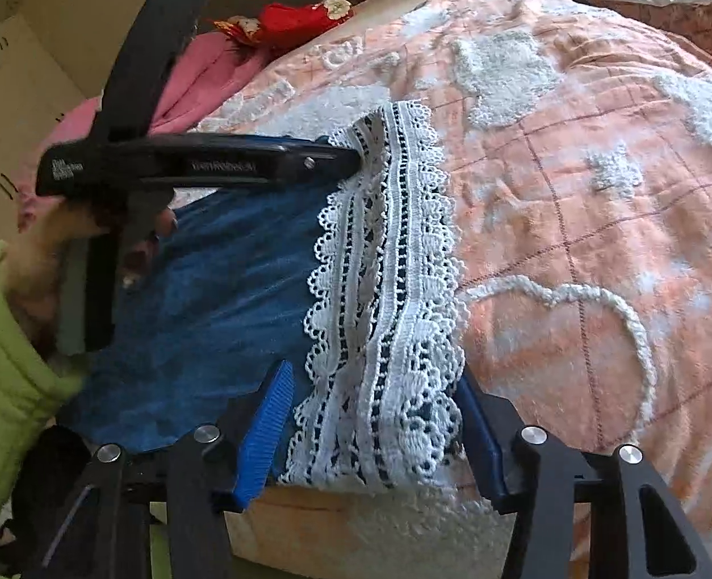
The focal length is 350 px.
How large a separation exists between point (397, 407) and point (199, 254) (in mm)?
206

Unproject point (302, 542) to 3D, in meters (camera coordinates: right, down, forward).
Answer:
(-0.026, 0.120, 0.132)

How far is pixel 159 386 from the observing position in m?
0.19

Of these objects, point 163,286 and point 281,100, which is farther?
point 281,100

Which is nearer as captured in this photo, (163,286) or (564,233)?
(564,233)

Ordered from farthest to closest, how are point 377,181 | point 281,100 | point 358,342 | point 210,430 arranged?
point 281,100
point 377,181
point 358,342
point 210,430

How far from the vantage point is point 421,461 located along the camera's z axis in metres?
0.08

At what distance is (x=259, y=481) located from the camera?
0.247 feet

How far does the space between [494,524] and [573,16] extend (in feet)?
1.33

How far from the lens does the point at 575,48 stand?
0.603 feet

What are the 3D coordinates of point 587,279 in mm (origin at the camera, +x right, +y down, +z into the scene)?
(83, -3, 106)

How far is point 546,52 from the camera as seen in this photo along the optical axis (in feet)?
0.64

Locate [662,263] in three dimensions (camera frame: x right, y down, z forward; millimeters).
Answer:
(113, -9, 91)

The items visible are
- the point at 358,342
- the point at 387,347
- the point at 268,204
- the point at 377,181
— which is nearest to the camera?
the point at 387,347

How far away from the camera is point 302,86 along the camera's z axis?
438 mm

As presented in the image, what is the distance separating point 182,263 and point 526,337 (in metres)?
0.24

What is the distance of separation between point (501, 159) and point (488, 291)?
7.8 cm

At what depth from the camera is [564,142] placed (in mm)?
142

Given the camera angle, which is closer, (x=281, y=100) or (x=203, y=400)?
(x=203, y=400)

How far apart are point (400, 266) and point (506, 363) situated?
0.05 m

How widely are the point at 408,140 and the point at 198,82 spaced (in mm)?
1034

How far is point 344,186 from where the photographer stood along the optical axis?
0.18 meters

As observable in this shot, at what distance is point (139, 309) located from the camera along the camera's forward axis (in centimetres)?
25.5
